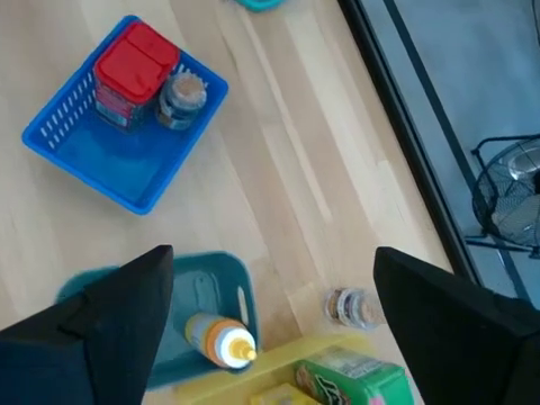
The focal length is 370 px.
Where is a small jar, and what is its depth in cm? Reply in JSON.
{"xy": [183, 95], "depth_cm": 32.8}
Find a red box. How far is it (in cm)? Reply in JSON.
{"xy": [136, 62], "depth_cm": 29.4}
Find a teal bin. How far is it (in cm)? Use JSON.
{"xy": [212, 279], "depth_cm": 36.2}
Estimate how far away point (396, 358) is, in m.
0.43
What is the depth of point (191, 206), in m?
0.38
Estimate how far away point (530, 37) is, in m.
2.15
